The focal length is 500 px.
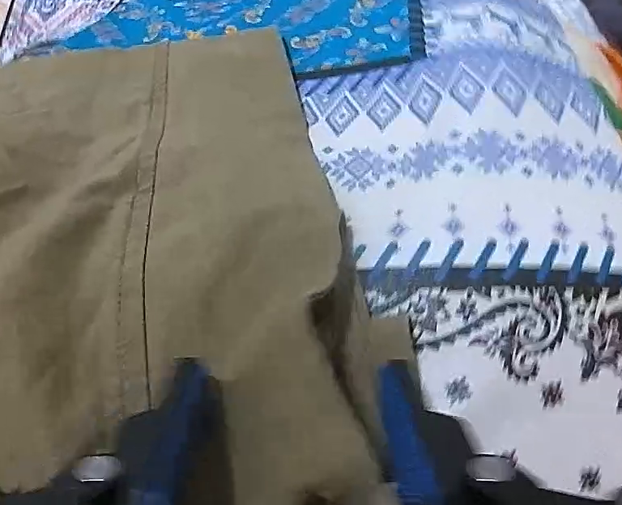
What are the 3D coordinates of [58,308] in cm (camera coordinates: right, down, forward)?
(-7.1, 1.6, 12.9)

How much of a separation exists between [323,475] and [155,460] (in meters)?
0.04

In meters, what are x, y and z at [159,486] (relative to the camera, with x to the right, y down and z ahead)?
(-0.024, 0.038, 0.072)

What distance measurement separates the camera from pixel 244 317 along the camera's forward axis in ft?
0.41

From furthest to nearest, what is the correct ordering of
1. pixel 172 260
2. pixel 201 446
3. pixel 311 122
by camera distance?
pixel 311 122 > pixel 172 260 > pixel 201 446

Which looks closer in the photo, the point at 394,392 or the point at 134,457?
the point at 134,457

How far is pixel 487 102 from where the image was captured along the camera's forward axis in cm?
18.6

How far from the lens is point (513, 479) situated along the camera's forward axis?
7.2 centimetres

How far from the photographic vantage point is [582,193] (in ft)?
0.51

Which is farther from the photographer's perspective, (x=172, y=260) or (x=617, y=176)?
(x=617, y=176)

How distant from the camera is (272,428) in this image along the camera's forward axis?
0.11 meters

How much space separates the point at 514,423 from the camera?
0.12 m

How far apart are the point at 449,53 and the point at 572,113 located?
6.3 centimetres

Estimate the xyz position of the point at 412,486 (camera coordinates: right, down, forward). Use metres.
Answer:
(0.018, 0.041, 0.080)

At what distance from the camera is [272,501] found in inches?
3.89

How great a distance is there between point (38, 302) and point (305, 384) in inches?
3.13

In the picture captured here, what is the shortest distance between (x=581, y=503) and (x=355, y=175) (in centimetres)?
13.7

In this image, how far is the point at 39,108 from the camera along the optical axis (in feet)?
0.61

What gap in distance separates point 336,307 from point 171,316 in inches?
1.70

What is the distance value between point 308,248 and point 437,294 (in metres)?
0.04

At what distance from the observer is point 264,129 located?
0.19 meters

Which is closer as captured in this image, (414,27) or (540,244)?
(540,244)

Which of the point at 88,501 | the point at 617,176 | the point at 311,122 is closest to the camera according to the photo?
the point at 88,501
